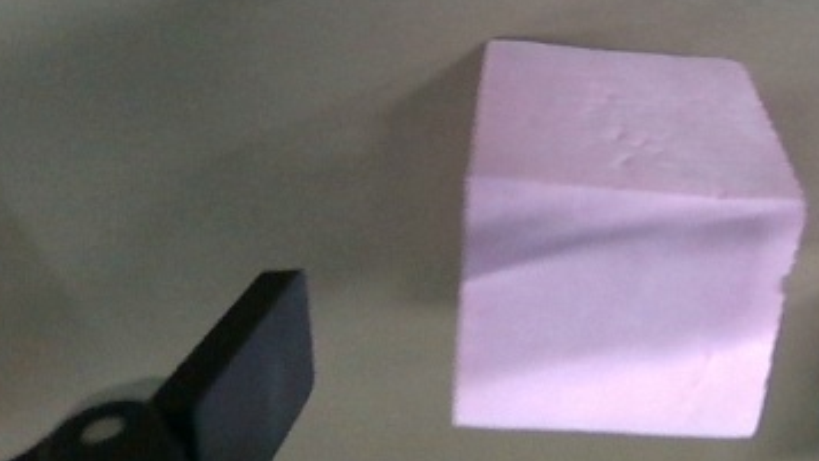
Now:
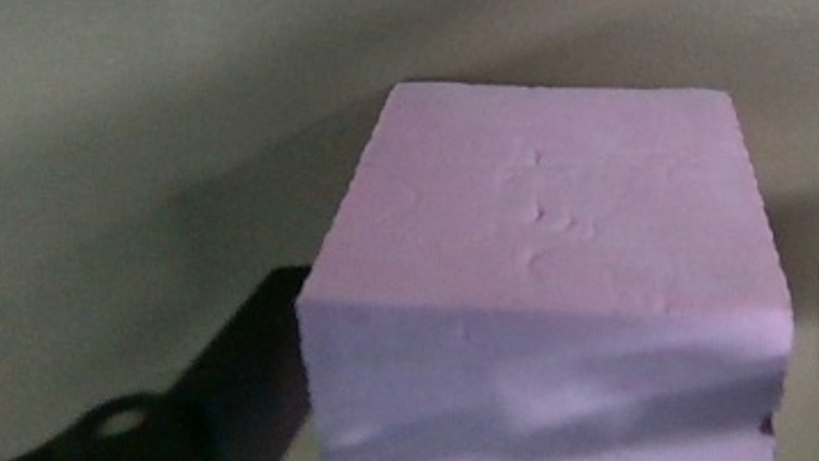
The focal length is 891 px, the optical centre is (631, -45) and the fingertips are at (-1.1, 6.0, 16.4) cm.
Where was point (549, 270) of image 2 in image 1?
[637, 169]
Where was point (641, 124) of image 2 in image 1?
[682, 80]
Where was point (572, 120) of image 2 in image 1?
[631, 74]
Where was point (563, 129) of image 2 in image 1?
[625, 80]
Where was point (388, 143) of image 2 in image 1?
[497, 82]
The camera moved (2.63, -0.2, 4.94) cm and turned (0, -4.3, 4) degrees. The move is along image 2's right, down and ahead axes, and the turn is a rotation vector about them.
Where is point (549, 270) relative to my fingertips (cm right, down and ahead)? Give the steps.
In image 1: (637, 169)
Lens distortion: small
With the camera's turn undone = (637, 169) rotated by (0, 4.3, -4) degrees = (719, 167)
Shift in x = 719 - 549 = 170 px
Pixels from centre = 719 - 631 = 88 px
Depth = (focal length * move right - pixels from centre * move ahead) / shift = (891 * 2.63 - 88 * 4.94) / 170 = (2343.33 - 434.72) / 170 = 1908.61 / 170 = 11.2 cm
Right of the camera = (x - centre x) * depth / focal length = (549 - 631) * 11.2 / 891 = -1.0 cm
Down from the camera = (y - centre y) * depth / focal length = (270 - (-45)) * 11.2 / 891 = 4.0 cm
Offset = (right, down, depth) - fingertips = (-1.0, 4.0, 11.2) - (-1.1, 6.0, 16.4) = (0.1, -2.0, -5.2) cm
Between the fingers? no
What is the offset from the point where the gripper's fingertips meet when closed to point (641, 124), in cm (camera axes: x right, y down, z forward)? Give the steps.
In image 1: (682, 80)
Lens distortion: small
With the camera's turn undone = (682, 80) rotated by (0, 4.3, -4) degrees = (758, 75)
Shift in x = 758 - 641 = 117 px
Pixels from centre = 758 - 631 = 127 px
Depth = (focal length * move right - pixels from centre * move ahead) / shift = (891 * 2.63 - 127 * 4.94) / 117 = (2343.33 - 627.38) / 117 = 1715.95 / 117 = 14.7 cm
Right of the camera = (x - centre x) * depth / focal length = (641 - 631) * 14.7 / 891 = 0.2 cm
Down from the camera = (y - centre y) * depth / focal length = (124 - (-45)) * 14.7 / 891 = 2.8 cm
Offset = (right, down, depth) - fingertips = (0.2, 2.8, 14.7) - (-1.1, 6.0, 16.4) = (1.3, -3.2, -1.7) cm
Between the fingers? no
